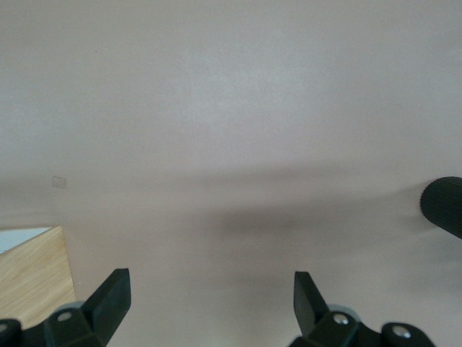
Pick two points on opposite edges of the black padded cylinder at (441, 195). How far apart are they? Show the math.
Real size ≈ 8.5 cm
Edge pixels: (441, 178), (441, 227)
Size in pixels = 227 − 178 = 49 px
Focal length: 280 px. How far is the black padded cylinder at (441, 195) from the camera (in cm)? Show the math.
Depth = focal length × real size ÷ size in pixels = 280 × 8.5 ÷ 49 = 48.6 cm
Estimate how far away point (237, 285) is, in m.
0.57
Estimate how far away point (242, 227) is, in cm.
54.3
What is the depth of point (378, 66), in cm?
47.7
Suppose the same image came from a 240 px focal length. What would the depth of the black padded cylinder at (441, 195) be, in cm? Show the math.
Depth = focal length × real size ÷ size in pixels = 240 × 8.5 ÷ 49 = 41.6 cm
